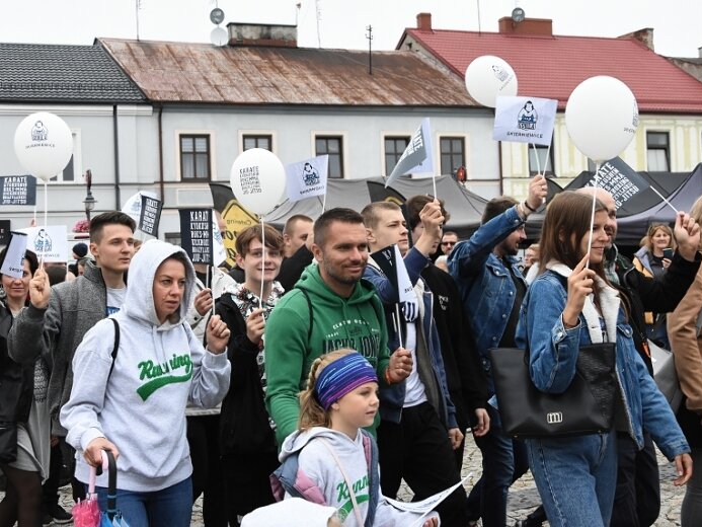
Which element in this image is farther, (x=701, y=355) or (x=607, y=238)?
(x=701, y=355)

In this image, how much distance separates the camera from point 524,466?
6380 mm

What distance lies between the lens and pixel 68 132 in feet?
22.8

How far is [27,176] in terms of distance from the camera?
9214 millimetres

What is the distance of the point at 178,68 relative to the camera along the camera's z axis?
108ft

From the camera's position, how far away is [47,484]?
719 centimetres

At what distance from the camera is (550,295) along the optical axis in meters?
3.95

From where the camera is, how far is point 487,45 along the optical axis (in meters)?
39.2

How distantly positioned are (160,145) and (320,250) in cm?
2730

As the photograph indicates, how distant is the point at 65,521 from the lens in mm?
7167

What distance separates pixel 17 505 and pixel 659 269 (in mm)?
6875

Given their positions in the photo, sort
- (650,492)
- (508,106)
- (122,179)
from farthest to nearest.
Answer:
(122,179), (508,106), (650,492)

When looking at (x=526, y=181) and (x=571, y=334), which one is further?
(x=526, y=181)

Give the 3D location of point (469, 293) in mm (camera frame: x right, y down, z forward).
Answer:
(698, 176, 5866)

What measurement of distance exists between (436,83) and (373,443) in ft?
106

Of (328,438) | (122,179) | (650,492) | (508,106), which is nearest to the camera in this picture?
(328,438)

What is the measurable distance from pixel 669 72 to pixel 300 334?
38.5m

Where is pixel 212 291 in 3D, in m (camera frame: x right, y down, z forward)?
(-0.71, 0.14, 5.10)

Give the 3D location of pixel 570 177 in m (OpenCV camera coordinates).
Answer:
(7.86, -3.06, 35.63)

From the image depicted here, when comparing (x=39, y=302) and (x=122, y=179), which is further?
(x=122, y=179)

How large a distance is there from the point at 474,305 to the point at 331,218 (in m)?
1.81

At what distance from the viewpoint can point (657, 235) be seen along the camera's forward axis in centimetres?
1054

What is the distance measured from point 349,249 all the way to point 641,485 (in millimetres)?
1819
